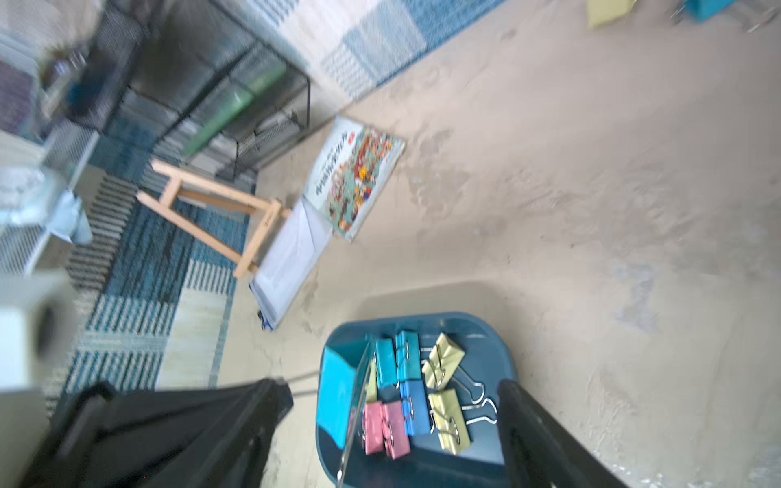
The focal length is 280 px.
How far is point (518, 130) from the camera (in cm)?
36.4
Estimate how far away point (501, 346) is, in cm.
24.4
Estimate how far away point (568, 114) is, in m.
0.330
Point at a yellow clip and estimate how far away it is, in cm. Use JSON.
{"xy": [446, 354], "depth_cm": 31.3}
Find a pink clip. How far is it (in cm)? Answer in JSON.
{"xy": [397, 441], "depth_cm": 32.5}
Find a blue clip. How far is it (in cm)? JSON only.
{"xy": [413, 390], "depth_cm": 32.9}
